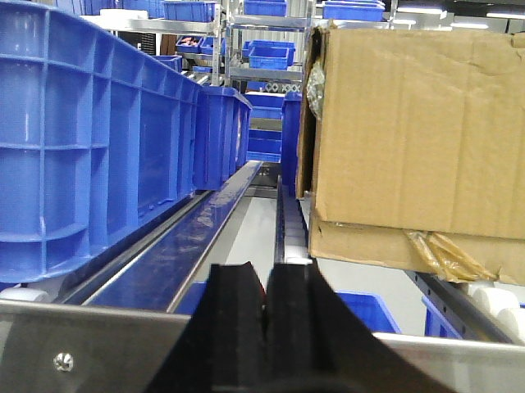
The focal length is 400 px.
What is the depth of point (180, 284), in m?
0.302
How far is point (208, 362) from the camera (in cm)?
7.3
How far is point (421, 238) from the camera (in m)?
0.327
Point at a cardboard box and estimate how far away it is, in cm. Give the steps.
Location: (419, 139)
Edges: (416, 270), (425, 30)
Span in the image = sqrt((425 - 416)^2 + (270 - 30)^2) = 240 px
Actual span ≈ 19.1 cm
Distance = focal length * actual span / span in the image = 400 * 19.1 / 240 = 31.8 cm
